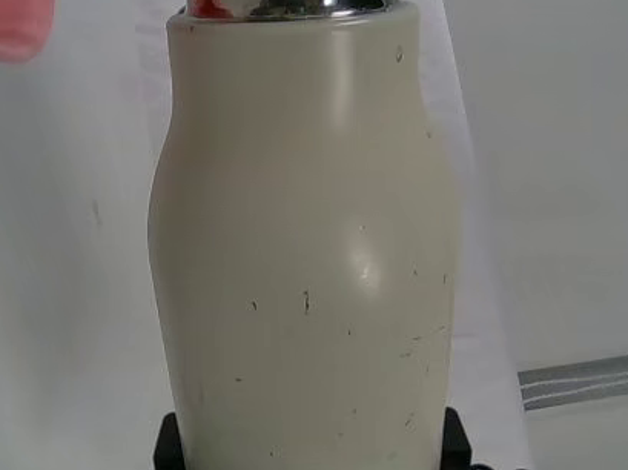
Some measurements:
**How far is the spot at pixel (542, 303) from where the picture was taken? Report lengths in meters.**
roughly 0.795 m

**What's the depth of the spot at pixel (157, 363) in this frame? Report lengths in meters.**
roughly 0.455 m

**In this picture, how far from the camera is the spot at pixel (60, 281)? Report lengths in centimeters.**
roughly 30.9 cm

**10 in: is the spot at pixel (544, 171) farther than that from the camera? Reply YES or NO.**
YES

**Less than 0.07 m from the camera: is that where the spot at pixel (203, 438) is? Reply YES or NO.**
NO

